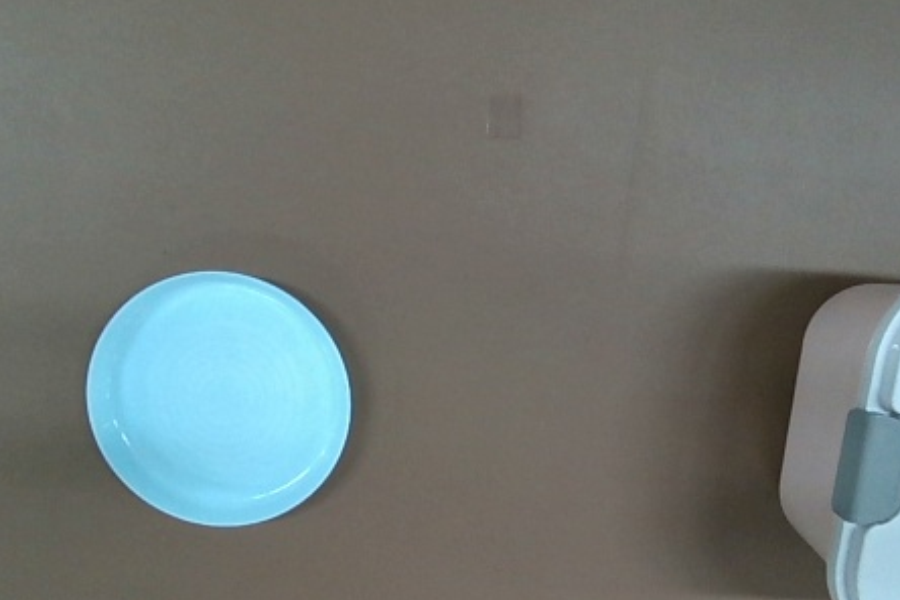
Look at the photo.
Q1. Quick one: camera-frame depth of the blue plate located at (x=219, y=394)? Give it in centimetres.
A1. 56.8 centimetres

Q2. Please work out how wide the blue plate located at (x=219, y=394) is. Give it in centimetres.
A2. 18.6 centimetres

